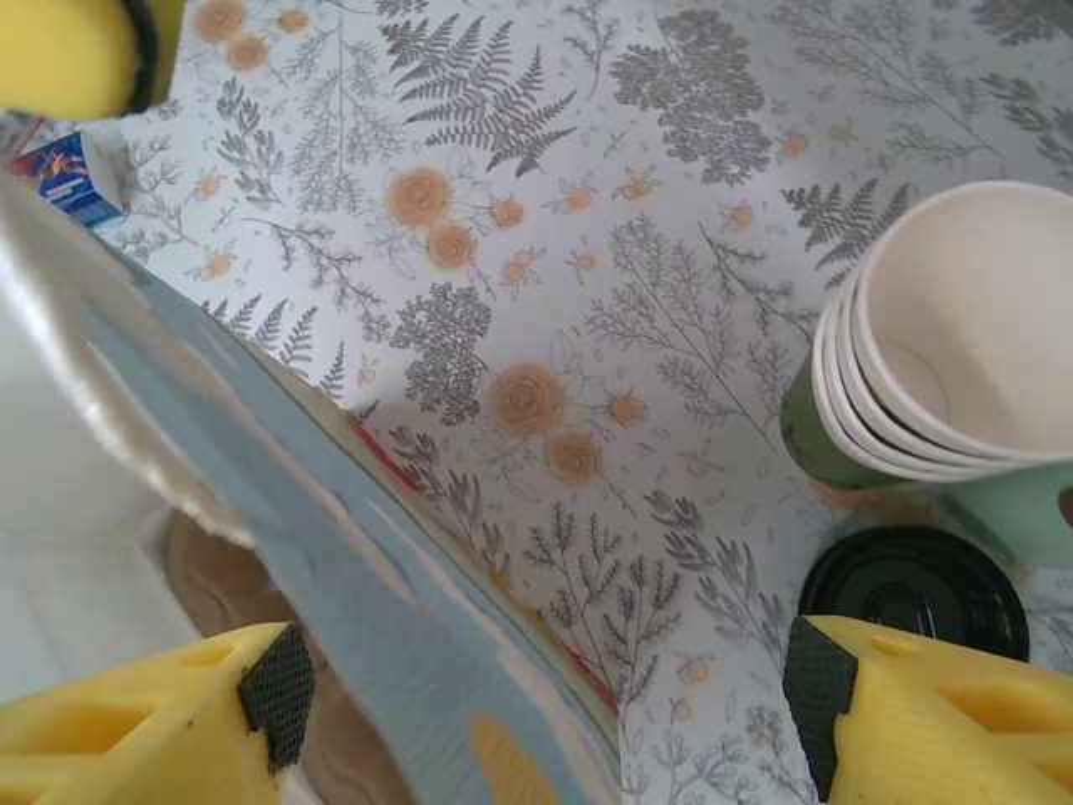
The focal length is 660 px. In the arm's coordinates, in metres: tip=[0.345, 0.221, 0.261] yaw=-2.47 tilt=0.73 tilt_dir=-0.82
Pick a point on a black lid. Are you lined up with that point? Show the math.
Black lid: pixel (914, 594)
Going straight down, the gripper lands at: (578, 614)
Error right in the picture ≈ 0.154 m
Error up in the picture ≈ 0.005 m
Picture right, in the arm's axes = (cos(yaw), sin(yaw)) = (cos(-2.47), sin(-2.47)) = (-0.783, -0.622)
Picture up, in the arm's axes = (-sin(yaw), cos(yaw)) = (0.622, -0.783)
Move = error right · picture right + error up · picture up = 0.154 · (-0.783, -0.622) + 0.005 · (0.622, -0.783) = (-0.117, -0.100) m
Goal = tip + move = (0.345, 0.221) + (-0.117, -0.100) = (0.228, 0.121) m
Distance to move = √((-0.117)² + (-0.100)²) = 0.154 m
Lined up (within 0.02 m)? 0.154 ≥ 0.02, so no
